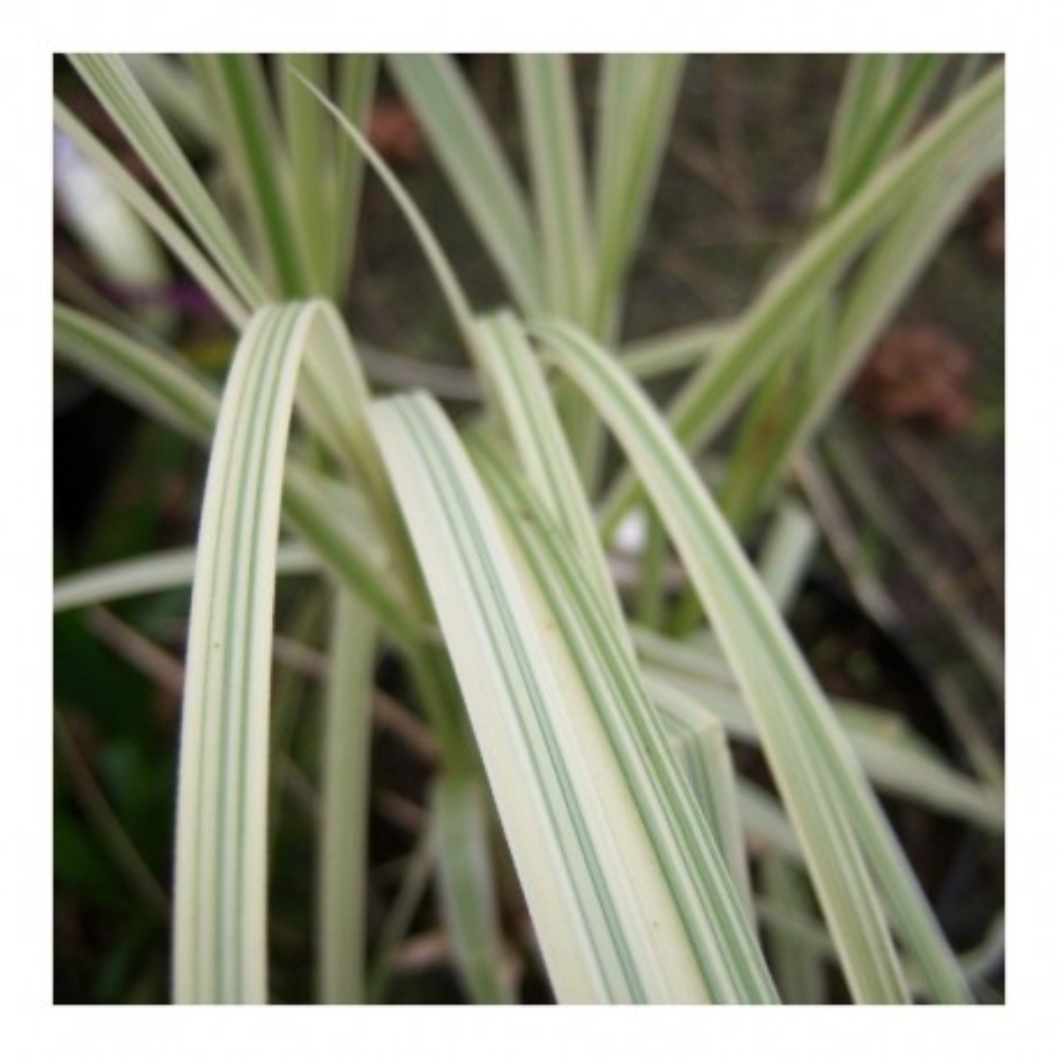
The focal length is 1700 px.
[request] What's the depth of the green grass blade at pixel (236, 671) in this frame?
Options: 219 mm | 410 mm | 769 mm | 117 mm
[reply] 219 mm
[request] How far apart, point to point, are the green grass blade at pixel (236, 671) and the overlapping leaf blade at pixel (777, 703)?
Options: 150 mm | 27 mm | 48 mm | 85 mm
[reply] 85 mm
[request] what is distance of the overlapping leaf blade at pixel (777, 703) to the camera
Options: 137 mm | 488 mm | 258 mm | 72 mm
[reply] 258 mm
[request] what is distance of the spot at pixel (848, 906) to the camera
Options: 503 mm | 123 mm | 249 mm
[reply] 249 mm
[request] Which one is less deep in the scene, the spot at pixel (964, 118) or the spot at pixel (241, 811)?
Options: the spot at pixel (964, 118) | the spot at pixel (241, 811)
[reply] the spot at pixel (241, 811)
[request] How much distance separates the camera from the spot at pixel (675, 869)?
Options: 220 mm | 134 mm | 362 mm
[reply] 220 mm
